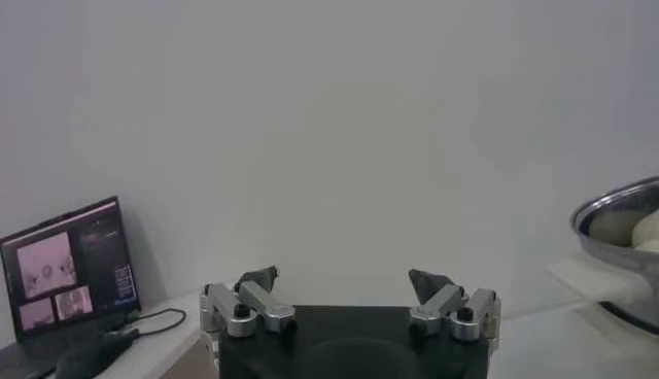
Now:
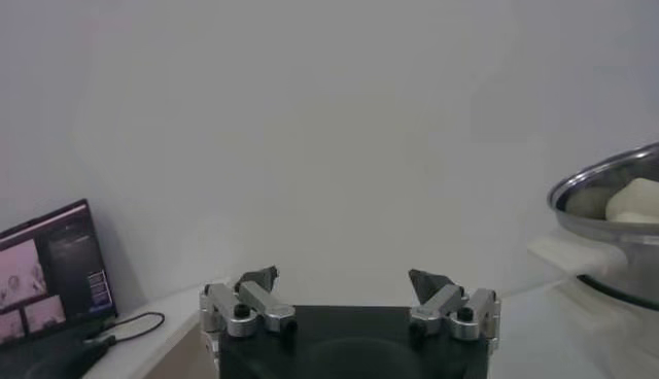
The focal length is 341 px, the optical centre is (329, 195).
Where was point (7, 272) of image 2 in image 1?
[42, 261]
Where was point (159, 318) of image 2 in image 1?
[180, 315]
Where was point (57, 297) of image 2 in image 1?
[85, 287]
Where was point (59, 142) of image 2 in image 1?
[95, 141]
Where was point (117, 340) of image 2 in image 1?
[141, 334]
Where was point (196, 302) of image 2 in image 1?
hidden
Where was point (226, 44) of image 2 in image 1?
[256, 53]
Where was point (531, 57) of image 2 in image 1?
[560, 75]
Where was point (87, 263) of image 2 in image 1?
[114, 257]
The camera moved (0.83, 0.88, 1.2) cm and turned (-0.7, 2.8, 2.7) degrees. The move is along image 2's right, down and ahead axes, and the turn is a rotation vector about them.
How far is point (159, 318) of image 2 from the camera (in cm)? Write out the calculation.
In image 1: (180, 315)
Lens distortion: small
With the camera's turn undone = (180, 315) rotated by (0.7, -2.8, -2.7) degrees = (166, 320)
Parallax in x = 166 - 159 = 7 px, too small to triangulate
Depth ≈ 59.5 cm
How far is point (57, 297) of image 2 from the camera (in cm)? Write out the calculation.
In image 1: (85, 287)
Lens distortion: small
With the camera's turn undone = (85, 287) rotated by (0.7, -2.8, -2.7) degrees = (65, 298)
Parallax in x = 65 - 57 = 8 px, too small to triangulate
Depth ≈ 74.0 cm
